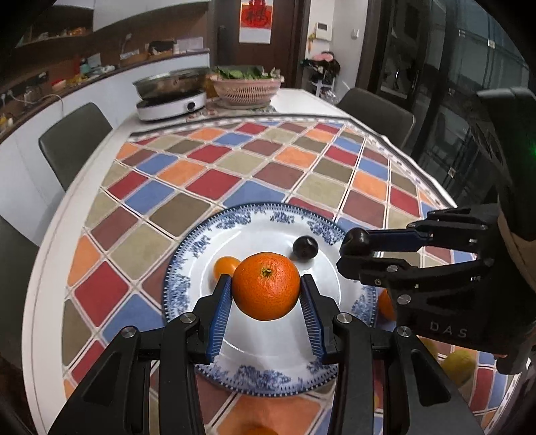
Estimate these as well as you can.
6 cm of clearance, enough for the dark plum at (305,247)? yes
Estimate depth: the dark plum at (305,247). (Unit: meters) Roughly 0.212 m.
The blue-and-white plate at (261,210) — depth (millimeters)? I'd estimate 258 mm.
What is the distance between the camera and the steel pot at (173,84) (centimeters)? 44.5 cm, roughly.
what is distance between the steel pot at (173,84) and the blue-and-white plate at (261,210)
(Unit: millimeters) 508 mm or so.
